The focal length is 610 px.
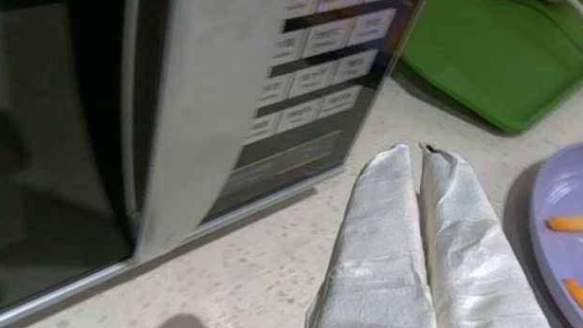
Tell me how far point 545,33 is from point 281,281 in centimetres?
33.5

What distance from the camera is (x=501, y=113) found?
42.6 centimetres

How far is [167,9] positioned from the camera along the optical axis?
5.67 inches

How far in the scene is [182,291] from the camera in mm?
289

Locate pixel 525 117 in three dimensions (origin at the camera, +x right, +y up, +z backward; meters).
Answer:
(0.169, 0.034, -0.431)

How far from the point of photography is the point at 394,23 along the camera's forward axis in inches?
9.68

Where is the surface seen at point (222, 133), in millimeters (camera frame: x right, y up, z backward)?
(-21, 9, -193)

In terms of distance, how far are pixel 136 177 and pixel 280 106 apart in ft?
0.234

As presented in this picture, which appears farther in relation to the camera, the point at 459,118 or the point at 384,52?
the point at 459,118

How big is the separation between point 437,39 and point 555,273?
20.6 cm

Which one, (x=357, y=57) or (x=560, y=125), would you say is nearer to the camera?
(x=357, y=57)

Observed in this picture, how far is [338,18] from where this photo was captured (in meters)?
0.222

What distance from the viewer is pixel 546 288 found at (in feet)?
1.129

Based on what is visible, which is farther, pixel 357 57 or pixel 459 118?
pixel 459 118

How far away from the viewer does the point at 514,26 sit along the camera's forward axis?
493 millimetres

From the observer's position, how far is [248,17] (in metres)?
0.159

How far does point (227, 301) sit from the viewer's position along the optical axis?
29.1 cm

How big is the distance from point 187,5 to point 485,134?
31.7 cm

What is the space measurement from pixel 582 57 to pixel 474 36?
103mm

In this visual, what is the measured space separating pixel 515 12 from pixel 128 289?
38.8 centimetres

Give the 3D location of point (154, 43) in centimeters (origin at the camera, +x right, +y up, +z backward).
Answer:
(-3.2, 2.9, -15.3)
